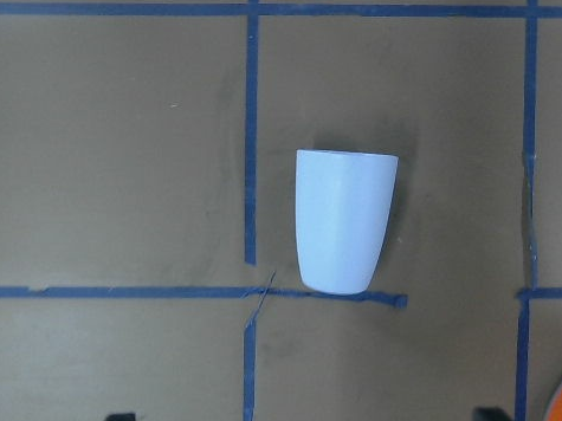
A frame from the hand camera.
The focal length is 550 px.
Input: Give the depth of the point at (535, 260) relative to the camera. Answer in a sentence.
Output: It's about 48.2cm away.
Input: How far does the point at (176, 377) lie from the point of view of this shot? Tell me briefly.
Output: Estimated at 47.0cm.
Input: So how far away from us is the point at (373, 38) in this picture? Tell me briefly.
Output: Looks like 46.9cm.
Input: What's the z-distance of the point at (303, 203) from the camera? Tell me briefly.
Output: Estimated at 42.2cm.
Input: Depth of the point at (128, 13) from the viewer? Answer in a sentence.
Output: I'd say 45.9cm.
